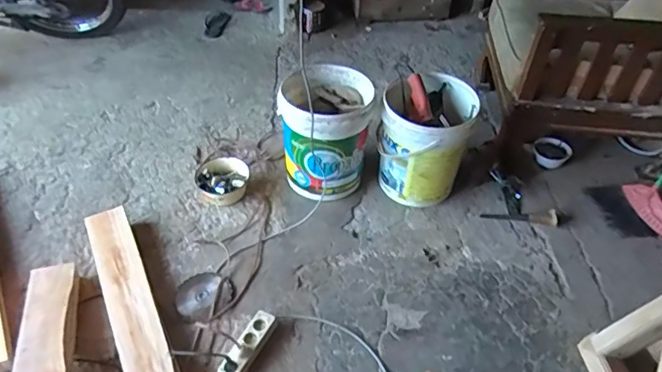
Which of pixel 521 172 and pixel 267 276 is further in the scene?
pixel 521 172

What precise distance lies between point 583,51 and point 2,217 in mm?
1948

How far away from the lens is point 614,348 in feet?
4.296

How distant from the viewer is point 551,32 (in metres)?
1.591

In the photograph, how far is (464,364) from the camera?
4.566 feet

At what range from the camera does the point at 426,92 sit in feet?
5.672

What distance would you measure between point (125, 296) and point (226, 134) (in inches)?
31.49

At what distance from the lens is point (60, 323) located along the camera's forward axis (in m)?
1.333

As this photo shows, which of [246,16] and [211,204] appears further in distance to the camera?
[246,16]

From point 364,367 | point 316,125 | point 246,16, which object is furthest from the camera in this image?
point 246,16

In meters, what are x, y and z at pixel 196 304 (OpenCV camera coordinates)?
(-0.394, 0.348, 1.514)

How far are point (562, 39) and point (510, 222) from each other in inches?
24.02

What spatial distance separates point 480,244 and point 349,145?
53.8 cm

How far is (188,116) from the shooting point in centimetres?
214.4

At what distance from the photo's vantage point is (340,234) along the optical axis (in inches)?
67.24

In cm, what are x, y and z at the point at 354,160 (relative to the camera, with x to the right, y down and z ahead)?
(7.9, -8.6, 172.7)

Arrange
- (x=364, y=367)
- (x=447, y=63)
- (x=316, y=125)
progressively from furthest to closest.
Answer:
(x=447, y=63) → (x=316, y=125) → (x=364, y=367)

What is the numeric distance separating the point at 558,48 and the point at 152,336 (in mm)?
1477

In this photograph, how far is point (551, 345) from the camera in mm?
1431

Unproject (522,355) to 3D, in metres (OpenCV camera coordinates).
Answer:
(0.526, 0.464, 1.415)

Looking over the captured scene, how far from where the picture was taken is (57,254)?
1629mm

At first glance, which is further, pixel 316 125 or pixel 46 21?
pixel 46 21

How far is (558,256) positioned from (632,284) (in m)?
0.219
